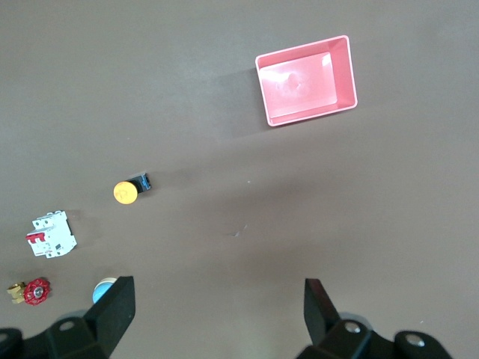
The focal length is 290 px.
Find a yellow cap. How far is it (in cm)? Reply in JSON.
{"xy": [125, 192], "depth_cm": 47.0}
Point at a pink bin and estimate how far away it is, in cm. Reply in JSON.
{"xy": [307, 80], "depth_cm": 51.0}
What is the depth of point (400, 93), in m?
0.518
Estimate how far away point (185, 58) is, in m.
0.500
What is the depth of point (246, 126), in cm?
52.8
